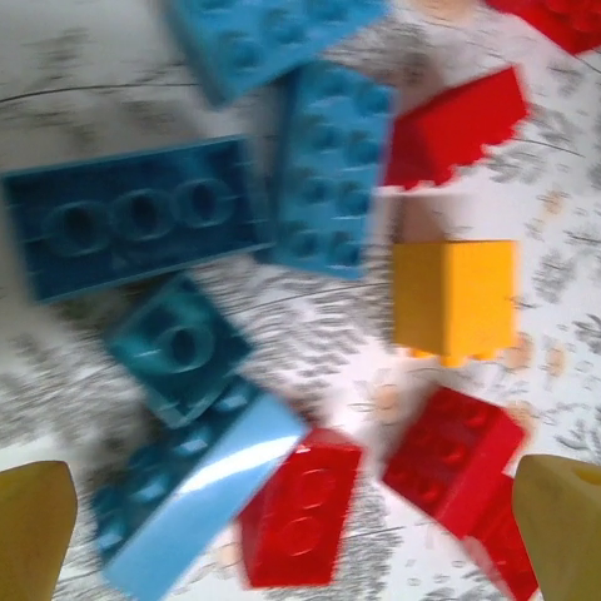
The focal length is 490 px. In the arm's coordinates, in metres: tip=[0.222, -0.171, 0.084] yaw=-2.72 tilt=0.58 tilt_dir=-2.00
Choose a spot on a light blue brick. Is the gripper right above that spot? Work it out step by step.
Light blue brick: at (193, 482)
Where the gripper would land: (223, 417)
Gap right in the picture ≈ -0.009 m
Gap up in the picture ≈ -0.016 m
Picture right, in the arm's axes = (cos(yaw), sin(yaw)) = (cos(-2.72), sin(-2.72)) = (-0.912, -0.409)
Picture up, in the arm's axes = (-sin(yaw), cos(yaw)) = (0.409, -0.912)
Move = gap right × picture right + gap up × picture up = -0.009 × (-0.912, -0.409) + (-0.016) × (0.409, -0.912) = (0.002, 0.018) m
Goal = tip + move = (0.222, -0.171) + (0.002, 0.018) = (0.224, -0.153) m
Distance to move = √(0.002² + 0.018²) = 0.018 m
Lined up (within 0.02 m)? 0.018 < 0.02, so yes
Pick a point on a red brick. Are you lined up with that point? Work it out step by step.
Red brick: at (299, 507)
Where the gripper would land: (223, 417)
Gap right in the picture ≈ 0.027 m
Gap up in the picture ≈ -0.036 m
Picture right, in the arm's axes = (cos(yaw), sin(yaw)) = (cos(-2.72), sin(-2.72)) = (-0.912, -0.409)
Picture up, in the arm's axes = (-sin(yaw), cos(yaw)) = (0.409, -0.912)
Move = gap right × picture right + gap up × picture up = 0.027 × (-0.912, -0.409) + (-0.036) × (0.409, -0.912) = (-0.039, 0.022) m
Goal = tip + move = (0.222, -0.171) + (-0.039, 0.022) = (0.183, -0.149) m
Distance to move = √((-0.039)² + 0.022²) = 0.045 m
Lined up (within 0.02 m)? 0.045 ≥ 0.02, so no
